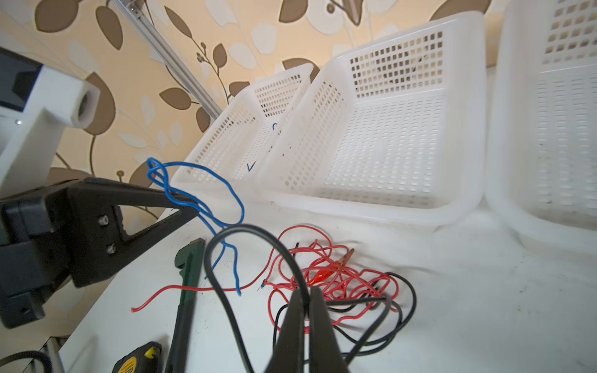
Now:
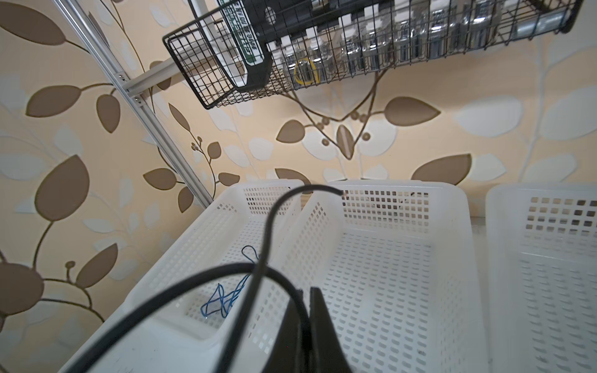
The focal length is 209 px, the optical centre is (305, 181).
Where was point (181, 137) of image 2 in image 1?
[185, 49]
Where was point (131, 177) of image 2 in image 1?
[149, 95]
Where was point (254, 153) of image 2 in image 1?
[259, 47]
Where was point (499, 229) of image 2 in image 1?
[514, 30]
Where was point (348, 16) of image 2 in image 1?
out of view
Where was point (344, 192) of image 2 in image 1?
[354, 61]
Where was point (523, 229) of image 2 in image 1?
[545, 43]
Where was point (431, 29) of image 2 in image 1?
out of view
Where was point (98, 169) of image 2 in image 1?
[118, 87]
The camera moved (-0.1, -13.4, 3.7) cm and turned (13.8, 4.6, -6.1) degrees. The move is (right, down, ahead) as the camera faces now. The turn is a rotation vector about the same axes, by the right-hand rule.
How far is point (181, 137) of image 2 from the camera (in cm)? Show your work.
Match in image 1: (185, 49)
Lens distortion: small, but non-square pixels can throw off triangulation
Estimated depth ≈ 66.2 cm
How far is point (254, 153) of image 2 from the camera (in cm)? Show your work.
Match in image 1: (259, 47)
Lens distortion: small, but non-square pixels can throw off triangulation
Estimated depth ≈ 56.9 cm
